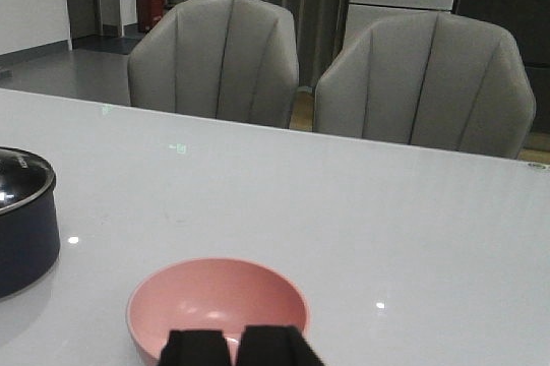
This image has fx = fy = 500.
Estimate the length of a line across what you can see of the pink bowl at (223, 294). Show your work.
Real size ≈ 13.2 cm
Edge pixels: (127, 316), (305, 303)
Size in pixels = √((305 − 127)² + (316 − 303)²) = 178 px
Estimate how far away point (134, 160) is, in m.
0.76
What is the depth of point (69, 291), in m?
0.47
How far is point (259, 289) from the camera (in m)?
0.41
